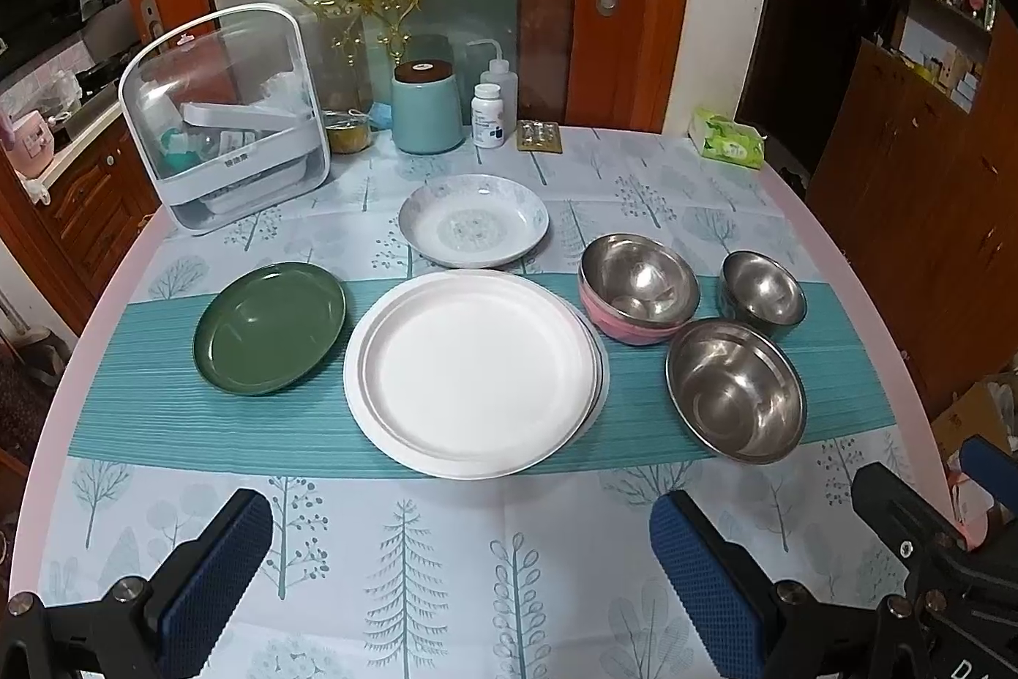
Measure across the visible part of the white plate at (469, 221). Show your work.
Real size ~ 18.0 cm
Opposite edges: (398, 221), (548, 221)
Size in pixels = 548 - 398 = 150 px
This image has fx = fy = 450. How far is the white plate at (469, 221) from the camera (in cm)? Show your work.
Depth = focal length * real size / size in pixels = 450 * 18.0 / 150 = 54.0 cm
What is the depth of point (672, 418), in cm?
38.2
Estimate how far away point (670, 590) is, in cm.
29.5
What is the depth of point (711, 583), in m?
0.078
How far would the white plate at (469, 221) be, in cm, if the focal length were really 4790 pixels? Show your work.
Depth = focal length * real size / size in pixels = 4790 * 18.0 / 150 = 574.8 cm
